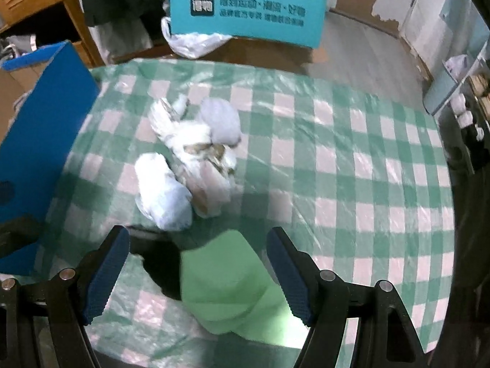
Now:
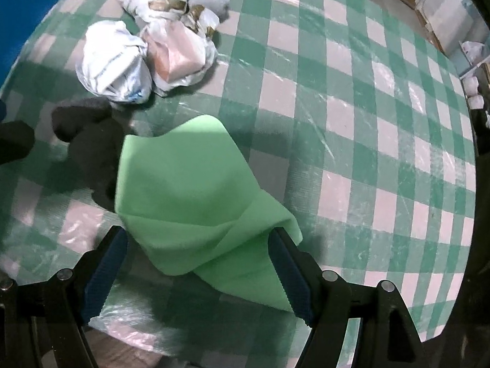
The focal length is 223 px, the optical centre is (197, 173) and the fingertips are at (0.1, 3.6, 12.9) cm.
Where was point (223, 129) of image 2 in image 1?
[242, 238]
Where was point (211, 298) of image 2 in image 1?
[242, 344]
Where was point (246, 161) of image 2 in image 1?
[260, 258]
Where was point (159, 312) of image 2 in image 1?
[209, 356]
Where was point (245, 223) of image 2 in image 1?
[265, 301]
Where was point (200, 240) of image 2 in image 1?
[235, 313]
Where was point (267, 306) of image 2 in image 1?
[282, 346]
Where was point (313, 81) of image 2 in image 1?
[305, 188]
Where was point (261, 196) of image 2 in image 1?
[272, 282]
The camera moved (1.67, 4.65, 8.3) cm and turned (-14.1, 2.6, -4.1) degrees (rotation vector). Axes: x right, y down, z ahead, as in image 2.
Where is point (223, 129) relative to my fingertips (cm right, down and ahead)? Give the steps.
Match in image 1: (242, 238)
Lens distortion: too large to triangulate
Estimated depth ≈ 15.5 cm
Right of the camera = (x - centre x) · depth / focal length = (223 - 197) · 15.5 / 223 = 1.8 cm
Down from the camera = (y - centre y) · depth / focal length = (129 - 173) · 15.5 / 223 = -3.1 cm
From the fingertips = (right, down, depth) - fingertips = (1.8, -3.1, 15.5) - (0.1, 3.6, 12.9) = (1.7, -6.7, 2.6) cm
Would the fingertips close on that exact spot? no
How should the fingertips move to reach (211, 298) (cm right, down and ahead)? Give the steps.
Match in image 1: (242, 344)
Lens distortion: too large to triangulate
Estimated depth ≈ 12.5 cm
Right of the camera ≈ 0.9 cm
Down from the camera ≈ 7.9 cm
From the fingertips = (right, down, depth) - fingertips = (0.9, 7.9, 12.5) - (0.1, 3.6, 12.9) = (0.8, 4.3, -0.4) cm
Would the fingertips close on that exact spot? no
